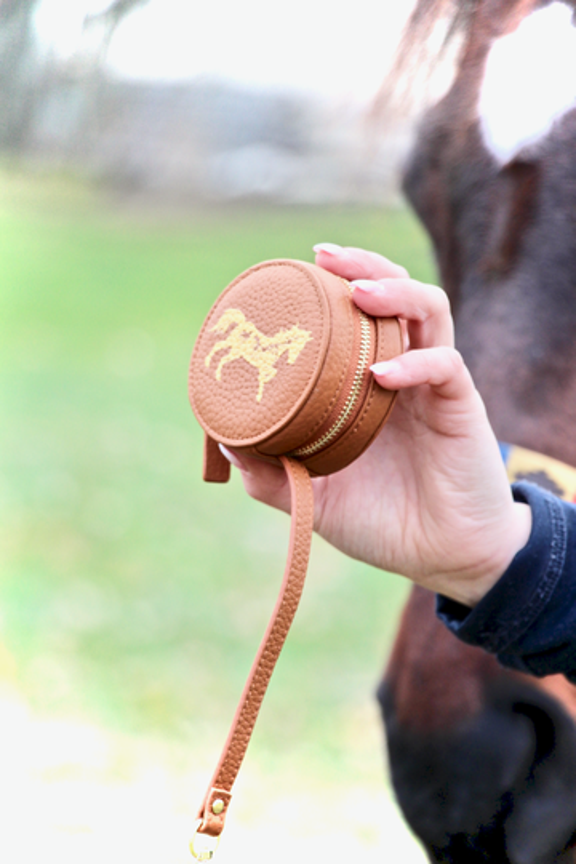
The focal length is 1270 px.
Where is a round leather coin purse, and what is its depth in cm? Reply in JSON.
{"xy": [285, 420], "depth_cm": 47.1}
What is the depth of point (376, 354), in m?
0.487
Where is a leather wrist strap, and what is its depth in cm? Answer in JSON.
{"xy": [264, 658], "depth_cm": 45.0}
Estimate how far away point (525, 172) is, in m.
0.697
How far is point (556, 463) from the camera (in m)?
0.647
